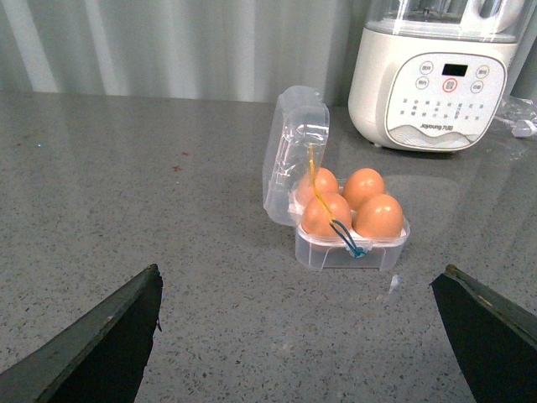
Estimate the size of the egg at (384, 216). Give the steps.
Physical span ≈ 3.9 cm
Edge pixels: (355, 216), (403, 216)
Span in the image = 403 - 355 = 48 px
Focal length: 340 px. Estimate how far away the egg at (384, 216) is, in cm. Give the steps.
Distance = focal length * physical span / span in the image = 340 * 3.9 / 48 = 27.6 cm
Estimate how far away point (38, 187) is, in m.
0.390
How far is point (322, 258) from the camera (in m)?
0.284
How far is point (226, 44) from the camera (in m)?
0.678
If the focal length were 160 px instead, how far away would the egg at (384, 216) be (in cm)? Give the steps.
Distance = focal length * physical span / span in the image = 160 * 3.9 / 48 = 13.0 cm
